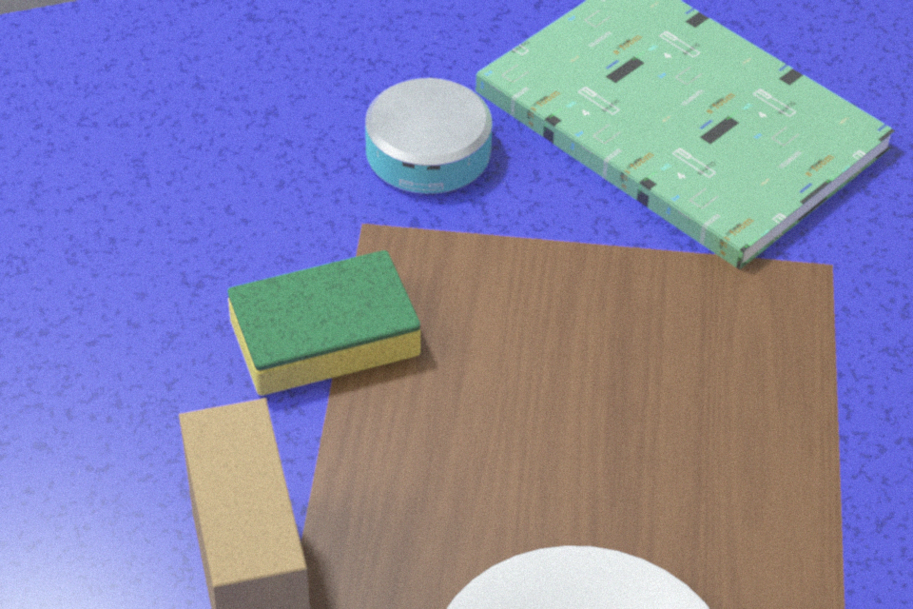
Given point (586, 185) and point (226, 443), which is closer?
point (226, 443)

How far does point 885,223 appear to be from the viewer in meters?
1.30

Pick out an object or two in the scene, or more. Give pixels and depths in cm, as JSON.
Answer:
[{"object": "book", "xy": [687, 119], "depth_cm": 133.9}, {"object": "box", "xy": [242, 509], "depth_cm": 101.8}]

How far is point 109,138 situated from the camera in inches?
52.83

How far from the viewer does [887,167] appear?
133.7 centimetres

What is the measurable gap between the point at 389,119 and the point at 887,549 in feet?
1.43

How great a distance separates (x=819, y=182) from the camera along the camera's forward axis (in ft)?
4.27

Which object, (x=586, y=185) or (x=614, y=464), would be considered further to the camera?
(x=586, y=185)

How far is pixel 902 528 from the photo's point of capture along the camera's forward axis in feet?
3.72

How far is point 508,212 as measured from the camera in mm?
1301

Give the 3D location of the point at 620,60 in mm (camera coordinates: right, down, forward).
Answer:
(116, -172, 1379)

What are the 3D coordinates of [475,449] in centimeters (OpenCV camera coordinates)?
(1.1, 8.7, 116.7)

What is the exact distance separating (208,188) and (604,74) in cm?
28.8

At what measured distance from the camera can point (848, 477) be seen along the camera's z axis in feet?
3.80

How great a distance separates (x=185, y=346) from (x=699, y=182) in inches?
14.02

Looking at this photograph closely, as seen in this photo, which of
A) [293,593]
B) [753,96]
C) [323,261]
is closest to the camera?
[293,593]

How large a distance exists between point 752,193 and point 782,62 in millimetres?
137

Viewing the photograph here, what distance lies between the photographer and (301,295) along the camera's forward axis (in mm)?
1206
